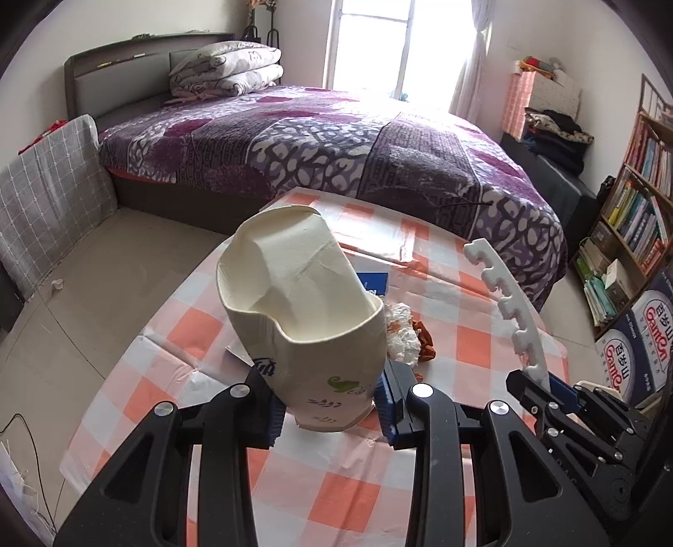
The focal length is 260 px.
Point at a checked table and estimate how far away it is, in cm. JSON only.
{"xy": [337, 497], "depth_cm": 17.5}
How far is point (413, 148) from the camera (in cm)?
55.4
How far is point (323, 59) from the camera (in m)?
1.818
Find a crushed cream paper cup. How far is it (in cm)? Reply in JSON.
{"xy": [303, 312], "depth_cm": 6.8}
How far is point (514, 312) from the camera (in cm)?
15.4
